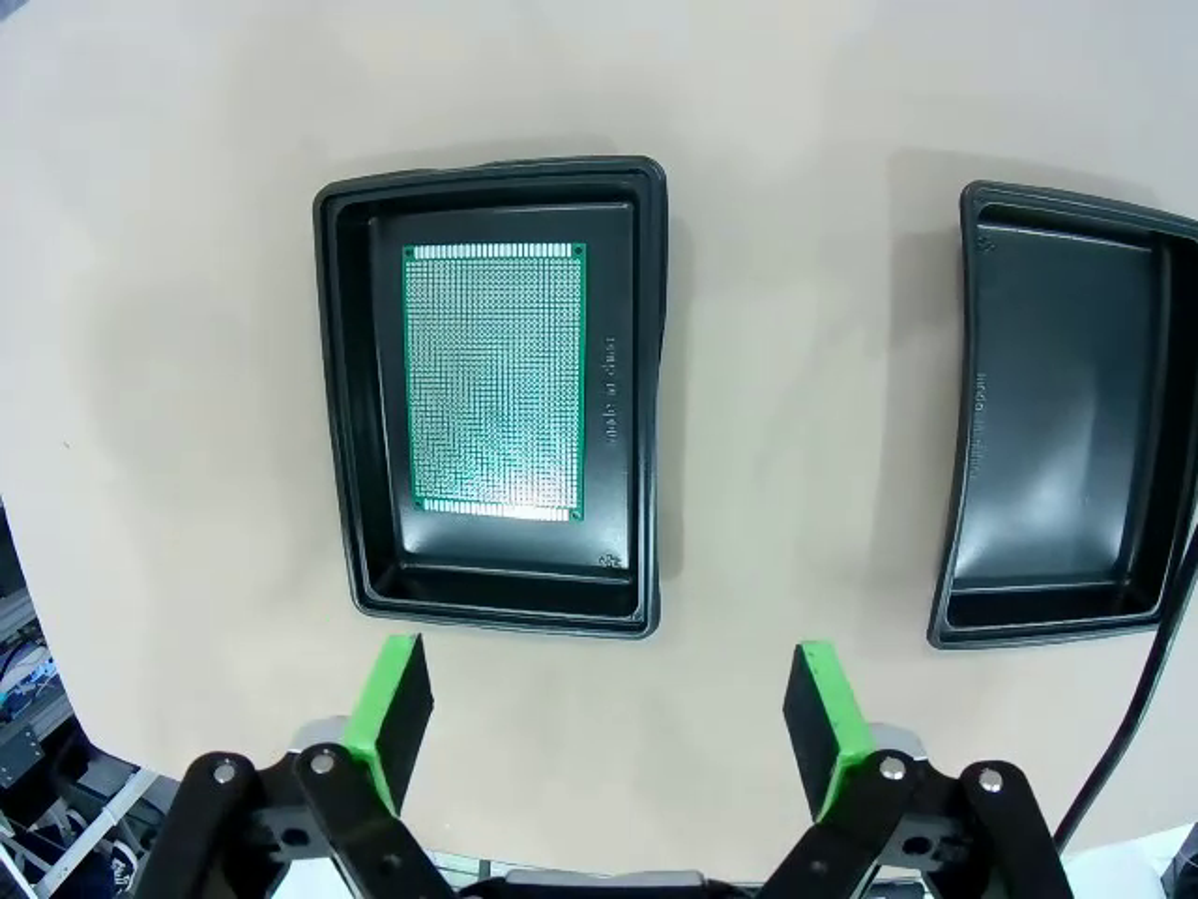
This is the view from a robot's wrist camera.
Operator: In the camera view, which way is the shallow black plastic tray at 1071,514 from the green board at 493,309: left or right?
A) right
B) left
Robot: A
Operator: Which vertical direction in the frame gets the green board at 493,309 over to the shallow black plastic tray at 1071,514?
A) up
B) down
Robot: B
